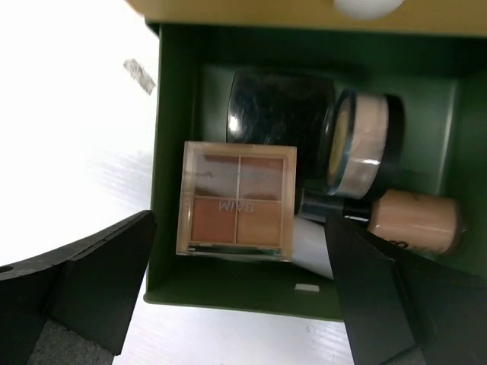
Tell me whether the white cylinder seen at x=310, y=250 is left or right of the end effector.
Right
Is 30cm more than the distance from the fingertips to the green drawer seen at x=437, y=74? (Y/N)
Y
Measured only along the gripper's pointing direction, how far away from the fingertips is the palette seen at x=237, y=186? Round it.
3cm
